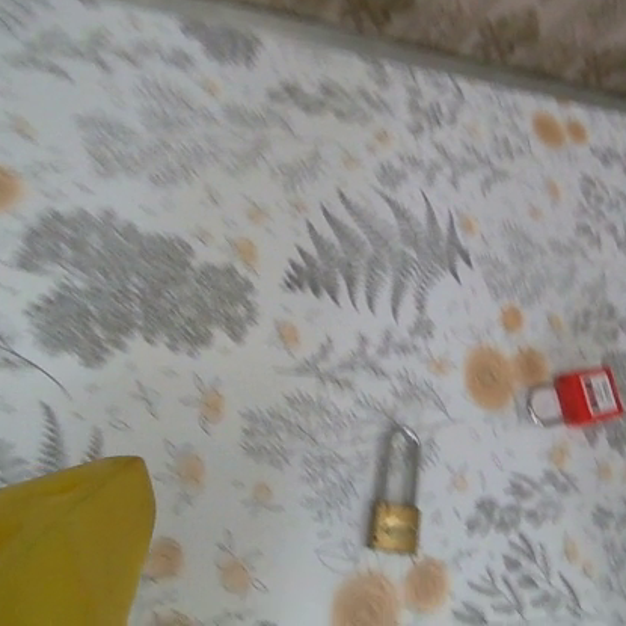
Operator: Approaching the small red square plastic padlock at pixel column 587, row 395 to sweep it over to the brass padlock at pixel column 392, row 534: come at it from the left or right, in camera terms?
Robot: Right.
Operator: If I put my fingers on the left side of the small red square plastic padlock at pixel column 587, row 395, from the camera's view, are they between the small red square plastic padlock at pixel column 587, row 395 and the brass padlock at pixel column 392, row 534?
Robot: Yes.
